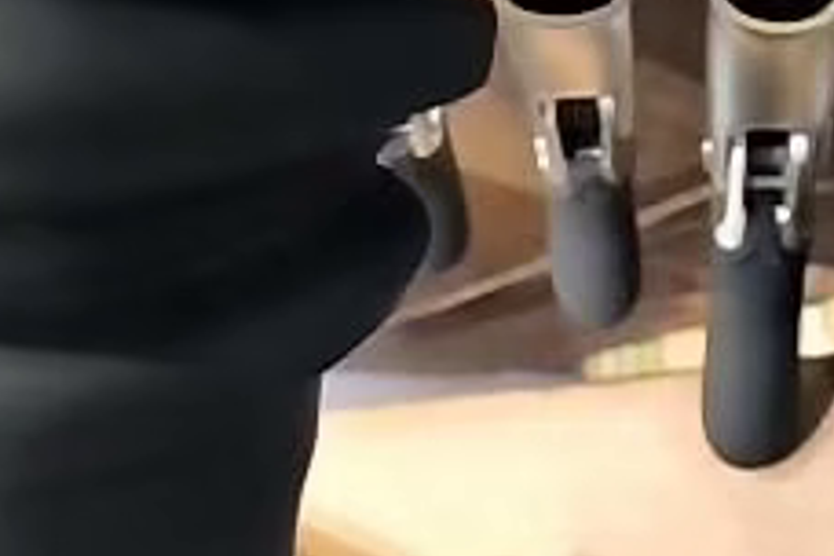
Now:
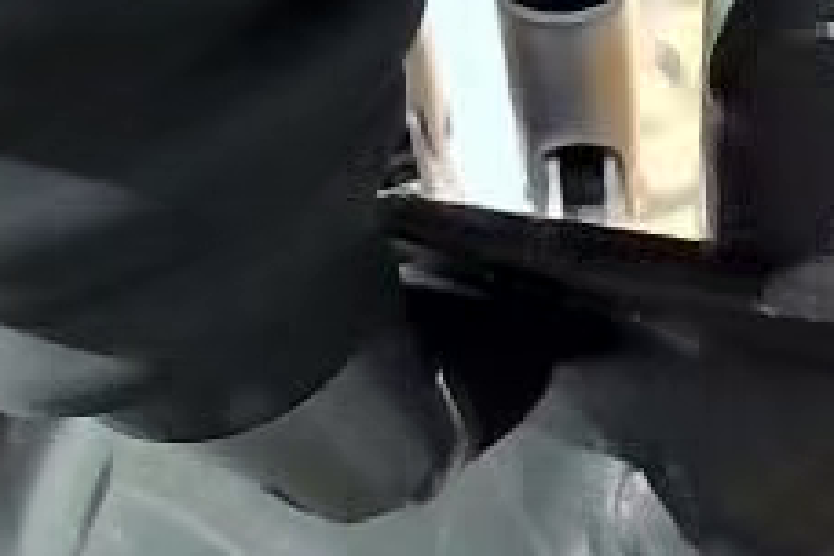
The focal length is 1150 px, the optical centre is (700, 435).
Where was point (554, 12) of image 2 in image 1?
moved
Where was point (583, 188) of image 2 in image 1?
moved
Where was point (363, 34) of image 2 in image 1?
on the gripper
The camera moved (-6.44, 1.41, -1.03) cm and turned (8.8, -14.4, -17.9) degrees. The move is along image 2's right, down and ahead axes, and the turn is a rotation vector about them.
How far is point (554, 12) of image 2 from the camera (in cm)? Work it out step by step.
In image 1: it moved, so can't triangulate
Depth ≈ 12.2 cm
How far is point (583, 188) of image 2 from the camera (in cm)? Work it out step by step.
In image 1: it moved, so can't triangulate
Depth ≈ 13.4 cm
